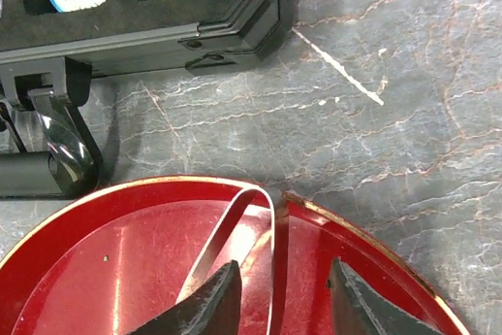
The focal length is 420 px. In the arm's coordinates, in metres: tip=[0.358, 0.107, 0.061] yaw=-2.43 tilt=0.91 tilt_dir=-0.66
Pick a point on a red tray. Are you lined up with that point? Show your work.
Red tray: pixel (87, 278)
Where the gripper would land if lowered straight down: (312, 258)
Offset right in the picture ≈ -0.127 m
Offset up in the picture ≈ -0.014 m
Picture right, in the arm's axes = (cos(yaw), sin(yaw)) = (cos(-2.43), sin(-2.43)) = (-0.757, -0.653)
Picture up, in the arm's axes = (-sin(yaw), cos(yaw)) = (0.653, -0.757)
Move = offset right * picture right + offset up * picture up = -0.127 * (-0.757, -0.653) + (-0.014) * (0.653, -0.757) = (0.087, 0.094) m
Goal = tip + move = (0.358, 0.107) + (0.087, 0.094) = (0.445, 0.201) m
Distance to move = sqrt(0.087^2 + 0.094^2) = 0.128 m
Lined up (within 0.02 m)? 0.128 >= 0.02, so no
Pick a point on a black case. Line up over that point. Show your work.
Black case: pixel (24, 61)
Where the gripper would land if lowered straight down: (312, 258)
Offset right in the picture ≈ -0.116 m
Offset up in the picture ≈ 0.086 m
Picture right, in the arm's axes = (cos(yaw), sin(yaw)) = (cos(-2.43), sin(-2.43)) = (-0.757, -0.653)
Picture up, in the arm's axes = (-sin(yaw), cos(yaw)) = (0.653, -0.757)
Move = offset right * picture right + offset up * picture up = -0.116 * (-0.757, -0.653) + 0.086 * (0.653, -0.757) = (0.144, 0.011) m
Goal = tip + move = (0.358, 0.107) + (0.144, 0.011) = (0.502, 0.118) m
Distance to move = sqrt(0.144^2 + 0.011^2) = 0.144 m
Lined up already (within 0.02 m)? 0.144 >= 0.02, so no
